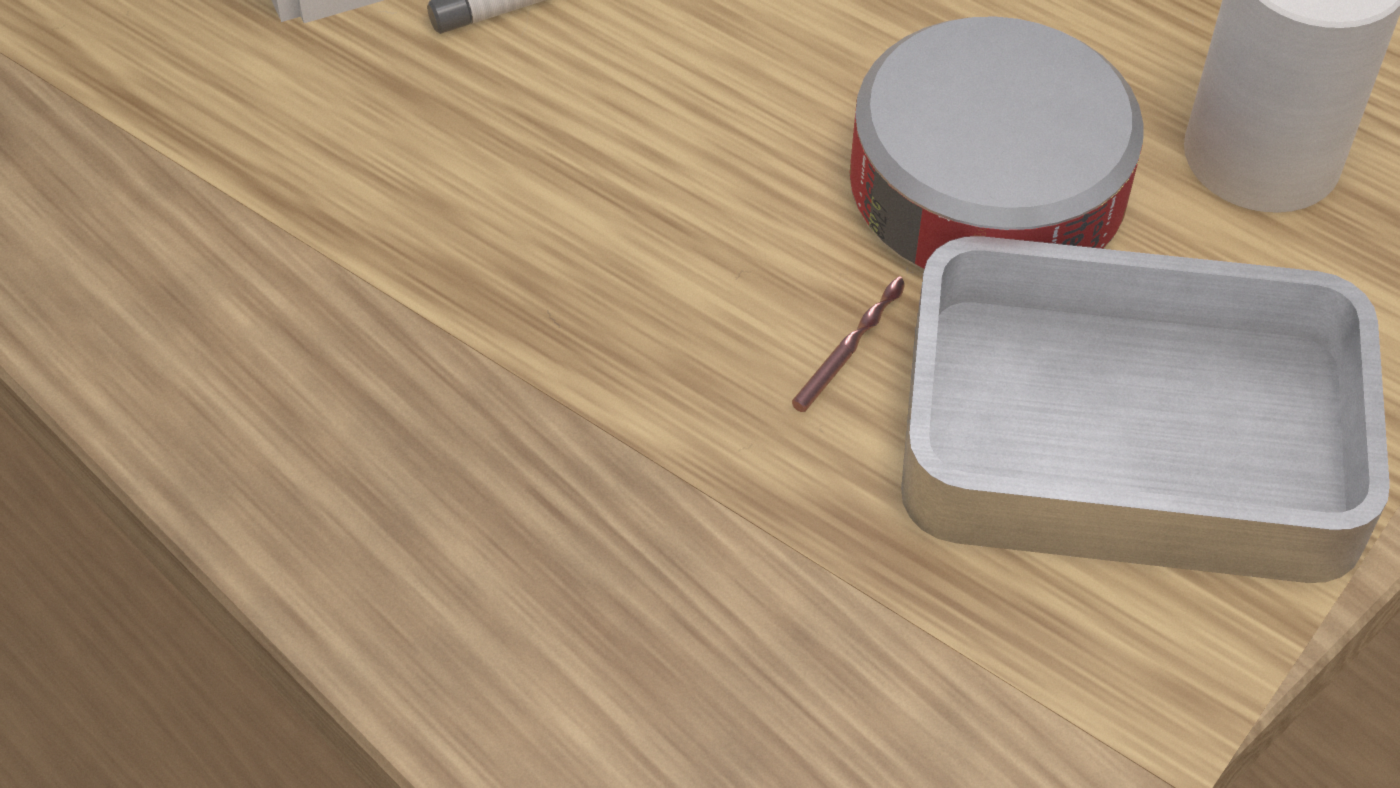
- Compute the depth of the can at [993, 139] in camera coordinates.
- That's 63.4 centimetres.
- Find out if the tray at [1145, 410] is farther than 30 centimetres from the camera
Reply YES or NO.
- YES
- What distance separates the tray at [1145, 410] from the spot at pixel [863, 465]?
- My estimate is 8.2 centimetres.
- How far is the can at [993, 139] away from the spot at pixel [799, 55]?
- Estimated: 9.4 centimetres.
